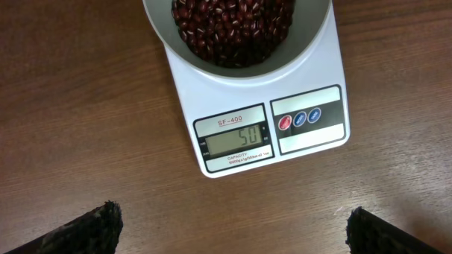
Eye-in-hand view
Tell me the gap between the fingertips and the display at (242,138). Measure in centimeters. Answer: Around 13.9 cm, I'd say.
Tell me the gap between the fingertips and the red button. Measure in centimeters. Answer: Around 15.0 cm, I'd say.
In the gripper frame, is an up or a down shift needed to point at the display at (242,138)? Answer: Shift down.
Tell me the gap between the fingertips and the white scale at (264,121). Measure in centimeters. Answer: Around 14.3 cm, I'd say.
